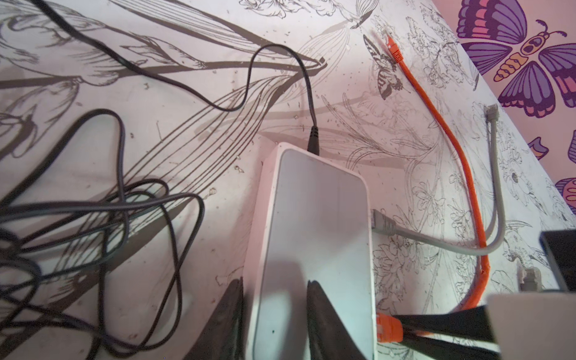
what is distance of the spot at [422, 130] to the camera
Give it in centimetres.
25.6
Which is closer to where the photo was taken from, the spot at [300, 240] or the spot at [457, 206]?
spot at [300, 240]
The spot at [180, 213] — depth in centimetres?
10.2
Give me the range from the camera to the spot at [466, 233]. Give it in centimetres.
22.8
